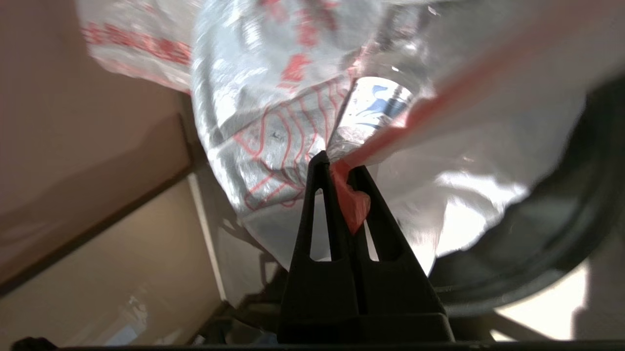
Operator: How far back from point (587, 307) is point (37, 304) along the optical axis? Tell me briefly.
Robot: Looks like 4.3 inches.
Operator: How far back from point (557, 315) is point (64, 260) along the optical axis? Tell me briefly.
Robot: Looks like 4.0 inches.
Operator: How far back from point (124, 57) is point (135, 130) along the optical axis? Tell me briefly.
Robot: Looks like 6.3 inches.
